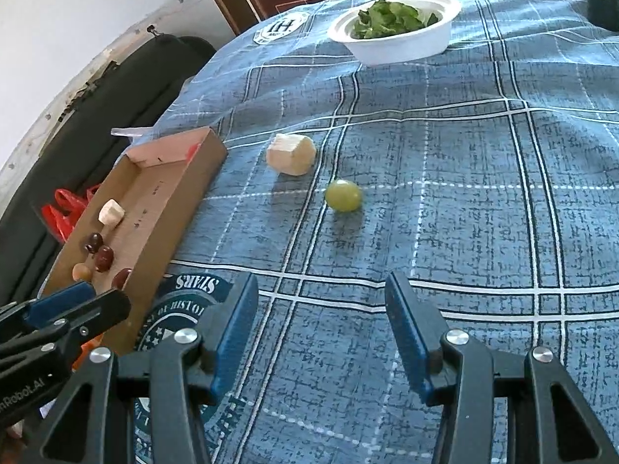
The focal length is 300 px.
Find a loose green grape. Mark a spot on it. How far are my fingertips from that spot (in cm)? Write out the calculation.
Where the fingertips would meet: pixel (321, 287), depth ≈ 12.9 cm
Loose green grape: pixel (343, 195), depth ≈ 19.3 cm
Ahead = object depth − fingertip depth = 19.3 − 12.9 = 6.4 cm
Right of the fingertips ≈ 1.4 cm
Down from the fingertips ≈ -4.1 cm
Straight-line distance = √(ahead² + right² + down²) = √(6.4² + 1.4² + (-4.1)²) = 7.7 cm
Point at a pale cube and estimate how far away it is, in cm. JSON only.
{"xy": [292, 153], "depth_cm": 22.3}
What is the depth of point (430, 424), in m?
0.10
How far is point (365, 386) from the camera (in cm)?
12.5
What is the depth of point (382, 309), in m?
0.15
